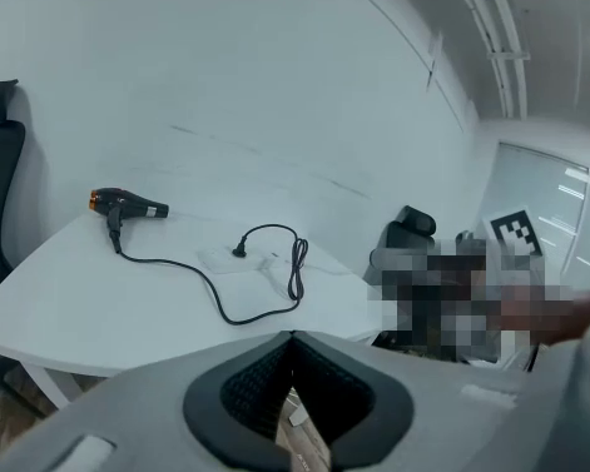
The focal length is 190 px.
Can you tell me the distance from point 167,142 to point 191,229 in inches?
12.59

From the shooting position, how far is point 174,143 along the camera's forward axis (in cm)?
55.3

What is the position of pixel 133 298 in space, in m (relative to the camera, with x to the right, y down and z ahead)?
(-0.263, 0.100, 0.244)

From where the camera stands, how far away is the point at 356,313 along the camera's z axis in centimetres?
43.6

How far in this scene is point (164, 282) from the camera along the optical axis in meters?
0.310

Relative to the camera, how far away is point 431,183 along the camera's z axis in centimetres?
141.7

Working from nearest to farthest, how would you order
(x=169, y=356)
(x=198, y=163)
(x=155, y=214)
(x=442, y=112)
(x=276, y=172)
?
1. (x=169, y=356)
2. (x=155, y=214)
3. (x=198, y=163)
4. (x=276, y=172)
5. (x=442, y=112)

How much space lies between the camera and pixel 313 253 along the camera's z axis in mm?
755

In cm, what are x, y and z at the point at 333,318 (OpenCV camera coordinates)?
(8.5, 18.2, 38.9)

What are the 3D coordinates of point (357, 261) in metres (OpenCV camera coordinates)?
(0.433, 0.173, 1.260)

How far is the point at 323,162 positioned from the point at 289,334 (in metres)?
0.871

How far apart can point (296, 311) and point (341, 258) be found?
845mm

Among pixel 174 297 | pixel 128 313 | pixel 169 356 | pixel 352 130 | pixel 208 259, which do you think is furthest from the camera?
pixel 352 130

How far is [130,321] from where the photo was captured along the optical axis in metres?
0.207

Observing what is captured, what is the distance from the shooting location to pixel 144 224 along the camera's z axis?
47.4 cm

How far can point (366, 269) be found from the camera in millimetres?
1357

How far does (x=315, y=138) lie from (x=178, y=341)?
2.812ft

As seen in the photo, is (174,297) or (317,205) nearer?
(174,297)

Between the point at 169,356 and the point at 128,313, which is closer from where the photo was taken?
the point at 169,356

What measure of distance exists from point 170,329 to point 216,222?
0.528 m

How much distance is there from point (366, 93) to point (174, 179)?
3.252 feet

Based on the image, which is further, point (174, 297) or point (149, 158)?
point (149, 158)

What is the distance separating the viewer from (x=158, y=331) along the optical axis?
0.711 ft
